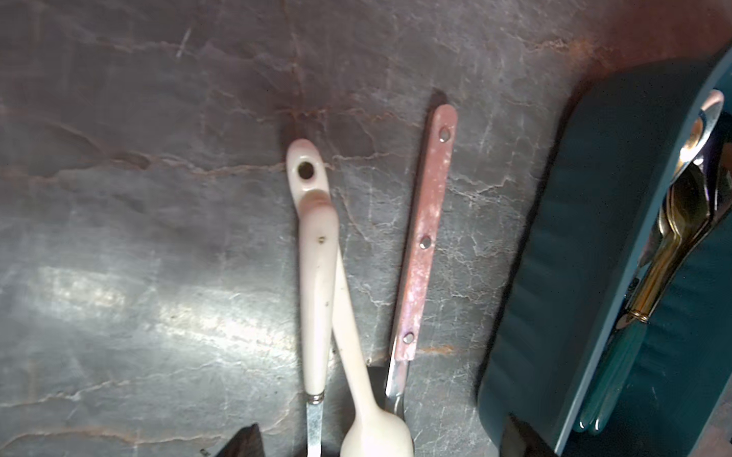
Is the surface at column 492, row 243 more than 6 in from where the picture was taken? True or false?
True.

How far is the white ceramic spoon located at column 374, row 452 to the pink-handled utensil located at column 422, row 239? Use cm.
Just about 10 cm.

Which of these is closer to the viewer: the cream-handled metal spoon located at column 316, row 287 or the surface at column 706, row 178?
The cream-handled metal spoon located at column 316, row 287 sits closer.

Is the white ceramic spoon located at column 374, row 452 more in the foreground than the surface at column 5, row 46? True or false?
False.

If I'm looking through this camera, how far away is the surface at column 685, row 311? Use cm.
About 23 cm from the camera.

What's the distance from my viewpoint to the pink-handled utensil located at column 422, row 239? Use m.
Looks like 0.16 m.

